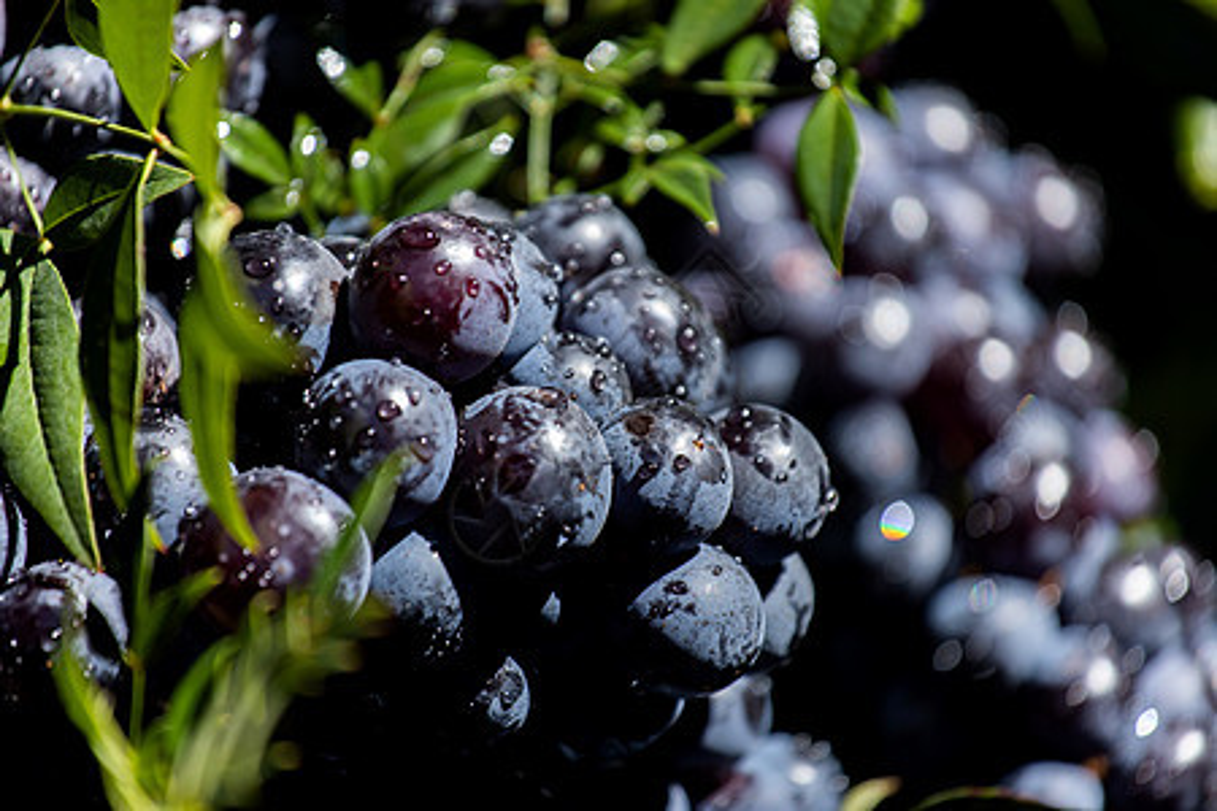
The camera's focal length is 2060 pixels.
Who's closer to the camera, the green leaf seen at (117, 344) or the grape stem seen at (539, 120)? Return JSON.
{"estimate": "green leaf"}

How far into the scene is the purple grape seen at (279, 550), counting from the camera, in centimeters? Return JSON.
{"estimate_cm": 23.5}

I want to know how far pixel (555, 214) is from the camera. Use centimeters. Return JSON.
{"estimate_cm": 28.3}

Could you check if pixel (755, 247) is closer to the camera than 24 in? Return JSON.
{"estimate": true}

